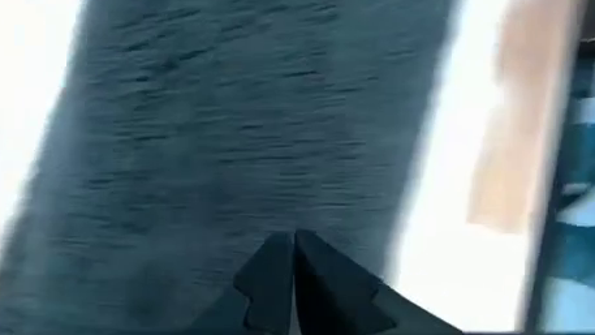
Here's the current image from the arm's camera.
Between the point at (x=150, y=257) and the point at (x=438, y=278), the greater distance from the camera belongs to the point at (x=438, y=278).
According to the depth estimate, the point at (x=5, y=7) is seventeen centimetres from the camera.
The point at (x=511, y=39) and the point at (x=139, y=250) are twenty-four centimetres apart.
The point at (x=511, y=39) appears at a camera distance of twenty-seven centimetres.
